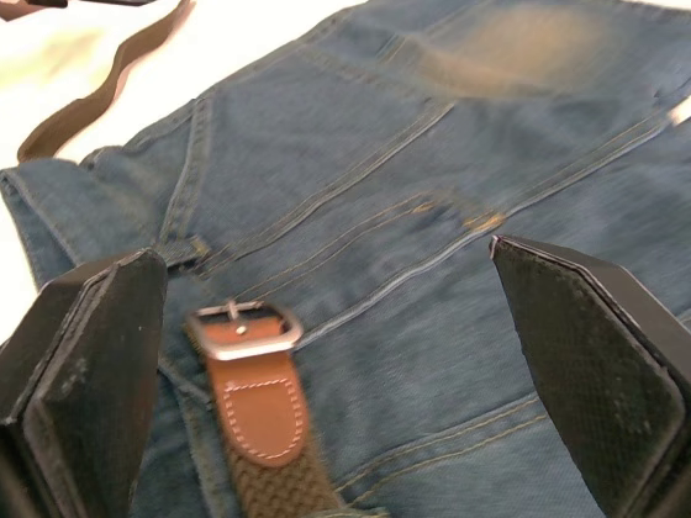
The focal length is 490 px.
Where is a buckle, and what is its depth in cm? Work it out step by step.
Position in the image: (284, 342)
Endpoints: (194, 336), (296, 319)
Apparent size = sqrt((296 - 194)**2 + (336 - 319)**2) = 103 px
Physical size ~ 4.0 cm
Depth = focal length * physical size / apparent size = 490 * 4.0 / 103 = 19.0 cm
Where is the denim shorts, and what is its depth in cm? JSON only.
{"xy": [336, 184], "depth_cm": 27.8}
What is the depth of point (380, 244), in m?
0.240
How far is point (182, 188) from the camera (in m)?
0.278
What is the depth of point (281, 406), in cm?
16.3
